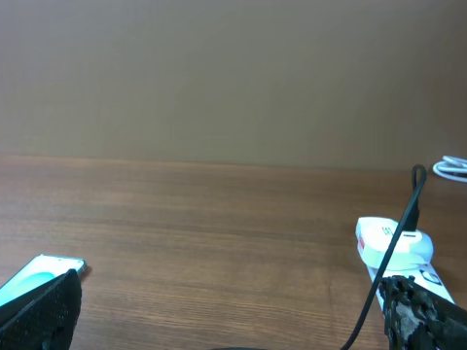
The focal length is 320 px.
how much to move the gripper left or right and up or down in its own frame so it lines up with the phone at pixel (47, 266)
21.5 centimetres left; 17.5 centimetres down
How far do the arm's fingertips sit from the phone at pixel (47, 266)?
~34.7 centimetres
